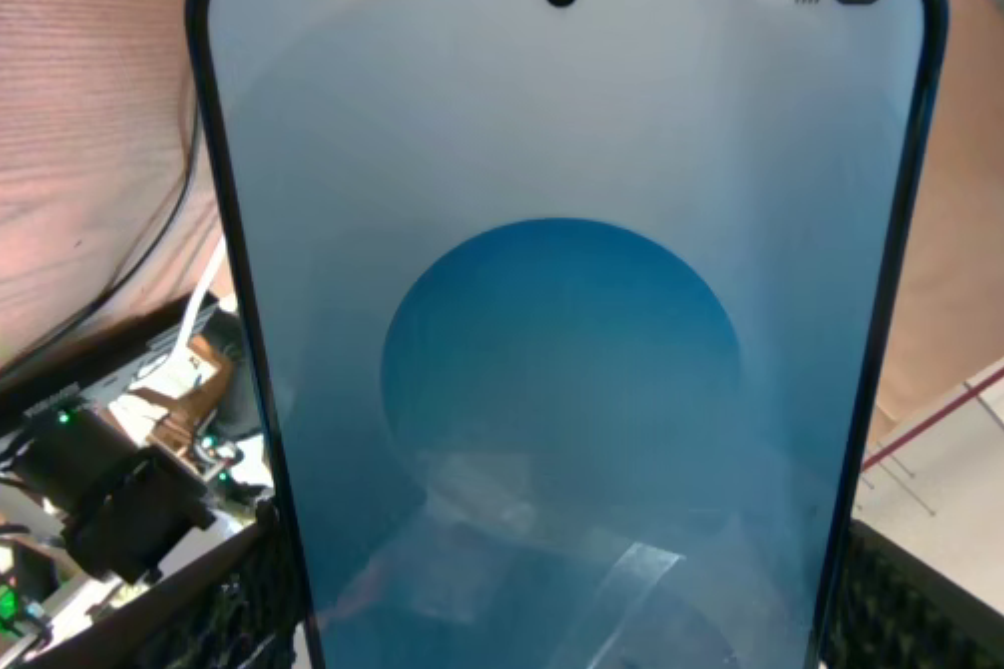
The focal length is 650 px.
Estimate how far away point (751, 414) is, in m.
0.08
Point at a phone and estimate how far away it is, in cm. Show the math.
Position in the image: (567, 162)
Edges: (246, 321), (887, 321)
Apparent span = 887 - 246 = 641 px
True span ~ 7.5 cm
Distance from the camera = focal length * true span / apparent span = 650 * 7.5 / 641 = 7.6 cm
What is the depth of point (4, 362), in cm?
42.6
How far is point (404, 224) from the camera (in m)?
0.07
